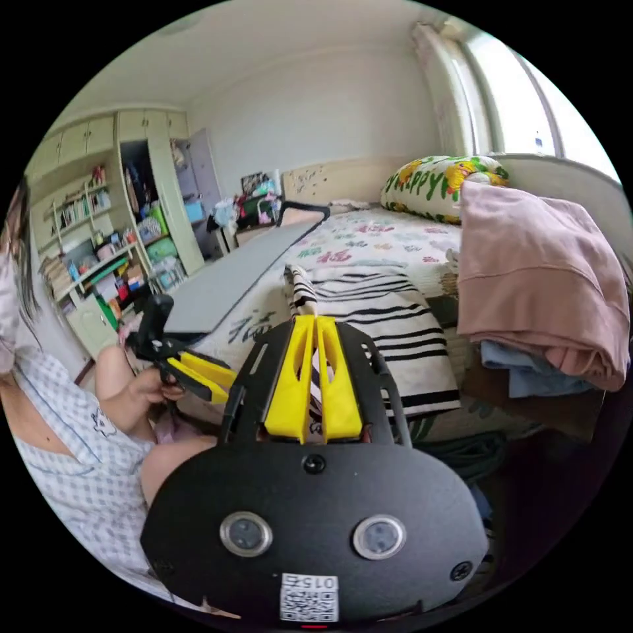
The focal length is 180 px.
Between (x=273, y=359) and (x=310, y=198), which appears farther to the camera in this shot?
(x=310, y=198)

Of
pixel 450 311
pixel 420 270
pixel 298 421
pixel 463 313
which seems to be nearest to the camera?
pixel 298 421

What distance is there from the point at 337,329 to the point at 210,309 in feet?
1.45

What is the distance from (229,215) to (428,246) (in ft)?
7.69

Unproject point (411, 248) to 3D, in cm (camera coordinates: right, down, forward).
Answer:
(31.9, -24.3, 55.9)

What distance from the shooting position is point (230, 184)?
2189 mm

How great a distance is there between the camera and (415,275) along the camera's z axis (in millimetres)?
410

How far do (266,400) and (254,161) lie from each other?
3060 mm

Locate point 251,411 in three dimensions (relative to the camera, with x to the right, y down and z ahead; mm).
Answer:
(-25, 34, 63)

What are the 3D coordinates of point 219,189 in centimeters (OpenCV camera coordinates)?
(-154.5, -204.0, 223.5)

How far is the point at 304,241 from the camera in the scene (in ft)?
2.88

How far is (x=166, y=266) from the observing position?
4.357ft

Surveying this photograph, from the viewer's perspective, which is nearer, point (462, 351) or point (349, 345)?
point (349, 345)

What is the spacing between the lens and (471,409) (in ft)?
0.61

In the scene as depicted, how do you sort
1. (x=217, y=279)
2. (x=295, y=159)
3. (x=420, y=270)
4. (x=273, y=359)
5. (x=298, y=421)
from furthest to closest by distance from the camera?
(x=295, y=159) → (x=217, y=279) → (x=420, y=270) → (x=273, y=359) → (x=298, y=421)

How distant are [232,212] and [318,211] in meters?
1.19

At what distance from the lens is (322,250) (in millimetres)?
684

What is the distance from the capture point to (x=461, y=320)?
0.18 metres

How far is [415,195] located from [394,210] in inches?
16.15

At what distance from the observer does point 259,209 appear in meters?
1.97

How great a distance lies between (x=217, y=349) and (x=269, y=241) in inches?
35.03

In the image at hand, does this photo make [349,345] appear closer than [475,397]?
Yes

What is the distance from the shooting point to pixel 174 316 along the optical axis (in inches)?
17.84
